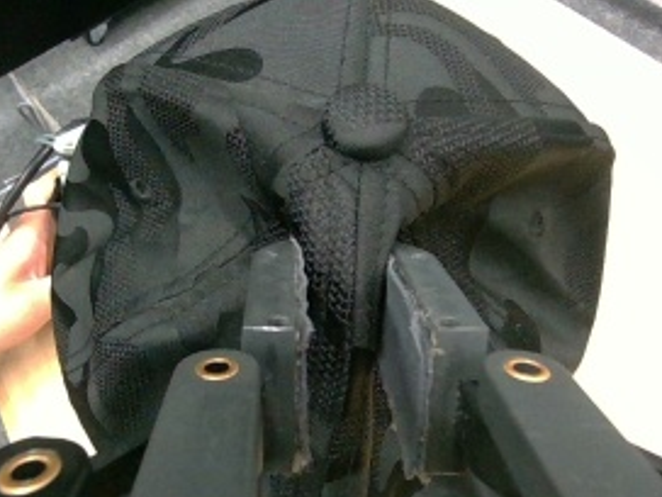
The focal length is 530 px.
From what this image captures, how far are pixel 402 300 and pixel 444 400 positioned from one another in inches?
0.68

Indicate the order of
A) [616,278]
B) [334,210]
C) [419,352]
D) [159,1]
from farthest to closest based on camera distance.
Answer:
[159,1] → [616,278] → [334,210] → [419,352]

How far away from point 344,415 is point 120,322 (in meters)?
0.06

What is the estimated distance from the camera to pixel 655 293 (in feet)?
1.23

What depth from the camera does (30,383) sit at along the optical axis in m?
0.38

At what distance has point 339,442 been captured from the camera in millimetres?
101

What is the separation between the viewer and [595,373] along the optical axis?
0.35 meters

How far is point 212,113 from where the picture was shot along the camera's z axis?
0.384 feet

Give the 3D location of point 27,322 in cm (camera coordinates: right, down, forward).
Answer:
(-19.5, 4.8, 32.7)

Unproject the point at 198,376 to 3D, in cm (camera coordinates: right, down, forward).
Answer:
(-1.8, 1.7, 6.9)

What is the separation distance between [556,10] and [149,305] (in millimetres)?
523

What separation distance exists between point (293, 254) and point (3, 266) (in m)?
0.30

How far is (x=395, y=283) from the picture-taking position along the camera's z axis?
9.0cm

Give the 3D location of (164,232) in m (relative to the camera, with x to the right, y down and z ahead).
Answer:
(-0.043, -0.004, 0.134)

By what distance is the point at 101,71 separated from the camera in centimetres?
142.0

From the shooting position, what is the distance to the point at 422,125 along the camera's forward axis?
0.375ft

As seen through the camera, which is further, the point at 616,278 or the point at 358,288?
the point at 616,278

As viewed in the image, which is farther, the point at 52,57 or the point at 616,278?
the point at 52,57

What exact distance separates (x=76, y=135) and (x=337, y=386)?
27.4 centimetres

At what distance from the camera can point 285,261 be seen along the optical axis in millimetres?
94

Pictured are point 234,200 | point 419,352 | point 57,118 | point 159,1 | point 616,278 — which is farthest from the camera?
point 159,1

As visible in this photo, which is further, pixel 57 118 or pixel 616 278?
pixel 57 118

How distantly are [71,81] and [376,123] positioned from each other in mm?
1550
